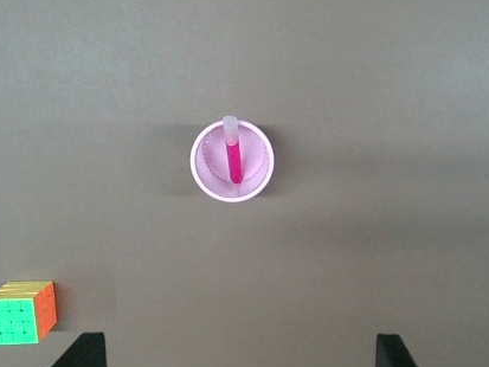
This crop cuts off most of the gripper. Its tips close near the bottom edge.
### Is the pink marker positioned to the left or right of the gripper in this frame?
Left

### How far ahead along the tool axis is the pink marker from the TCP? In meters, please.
0.319 m

